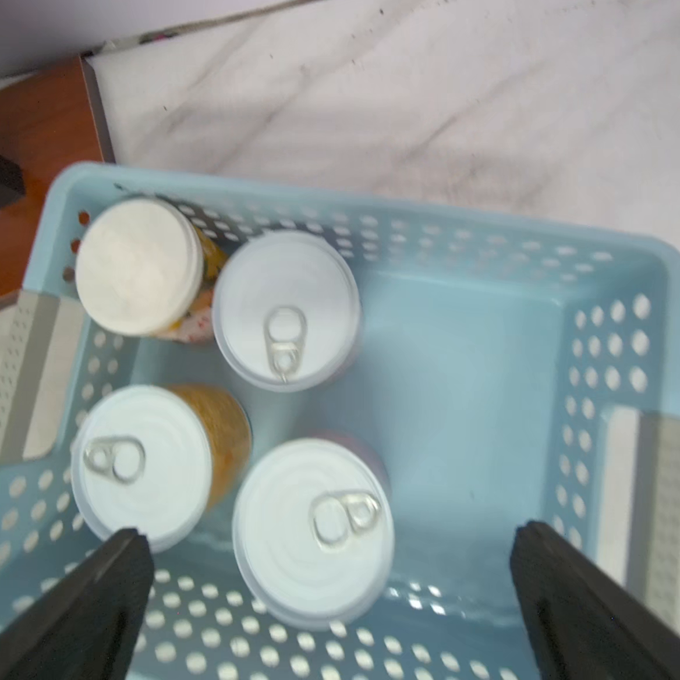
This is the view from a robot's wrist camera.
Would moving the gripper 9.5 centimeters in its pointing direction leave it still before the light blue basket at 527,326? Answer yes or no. Yes.
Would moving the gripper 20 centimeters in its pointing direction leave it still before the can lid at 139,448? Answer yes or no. No.
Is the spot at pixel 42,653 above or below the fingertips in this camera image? Below.
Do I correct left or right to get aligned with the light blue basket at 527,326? Right.
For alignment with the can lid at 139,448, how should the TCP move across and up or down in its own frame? 98 millimeters to the left, 55 millimeters down.
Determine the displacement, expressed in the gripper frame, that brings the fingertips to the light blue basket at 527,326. 120 millimeters to the right, 21 millimeters down, 152 millimeters forward.
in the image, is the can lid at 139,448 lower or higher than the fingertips Higher.
